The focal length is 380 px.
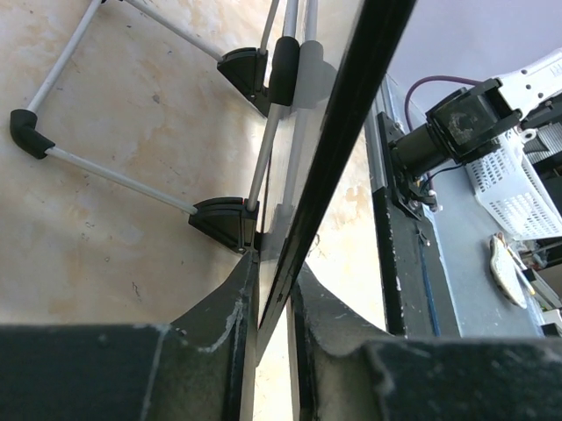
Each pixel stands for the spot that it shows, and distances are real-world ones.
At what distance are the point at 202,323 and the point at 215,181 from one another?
7.61 inches

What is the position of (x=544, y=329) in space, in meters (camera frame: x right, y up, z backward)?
(0.506, -0.228, -0.733)

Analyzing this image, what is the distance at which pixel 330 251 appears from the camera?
1.104ft

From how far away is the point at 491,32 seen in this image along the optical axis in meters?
0.715

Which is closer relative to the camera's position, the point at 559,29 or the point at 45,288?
the point at 45,288

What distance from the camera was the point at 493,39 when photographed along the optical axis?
0.726m

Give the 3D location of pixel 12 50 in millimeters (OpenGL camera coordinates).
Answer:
(-142, 85, -195)

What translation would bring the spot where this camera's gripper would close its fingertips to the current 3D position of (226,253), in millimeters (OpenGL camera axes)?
(-31, -9, -95)

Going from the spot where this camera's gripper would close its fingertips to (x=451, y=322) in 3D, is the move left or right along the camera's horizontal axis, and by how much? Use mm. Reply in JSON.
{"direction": "right", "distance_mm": 200}

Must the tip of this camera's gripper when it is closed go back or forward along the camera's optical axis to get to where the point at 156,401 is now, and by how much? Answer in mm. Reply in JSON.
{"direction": "back", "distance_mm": 116}

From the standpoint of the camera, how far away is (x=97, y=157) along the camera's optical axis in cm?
20.5

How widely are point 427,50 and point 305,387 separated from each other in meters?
0.815

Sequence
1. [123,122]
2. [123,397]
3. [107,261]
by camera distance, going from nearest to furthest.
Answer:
1. [123,397]
2. [107,261]
3. [123,122]

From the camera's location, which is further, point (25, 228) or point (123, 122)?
point (123, 122)

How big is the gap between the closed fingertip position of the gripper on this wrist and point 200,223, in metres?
0.091

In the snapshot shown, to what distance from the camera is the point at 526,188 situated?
81.5 centimetres

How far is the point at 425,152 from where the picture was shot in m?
0.510

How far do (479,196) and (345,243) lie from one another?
24.59 inches

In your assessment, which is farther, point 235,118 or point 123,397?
point 235,118

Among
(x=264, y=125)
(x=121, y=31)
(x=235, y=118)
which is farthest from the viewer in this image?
(x=264, y=125)

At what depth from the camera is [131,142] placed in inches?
8.90

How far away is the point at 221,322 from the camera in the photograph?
0.081 meters

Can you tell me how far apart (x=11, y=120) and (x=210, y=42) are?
212mm

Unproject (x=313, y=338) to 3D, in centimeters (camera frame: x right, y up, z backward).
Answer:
(0.6, -2.5, -7.4)

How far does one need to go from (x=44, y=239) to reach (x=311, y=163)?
148mm

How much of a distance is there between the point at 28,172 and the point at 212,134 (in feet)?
0.454

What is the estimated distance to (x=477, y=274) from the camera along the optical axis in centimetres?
60.4
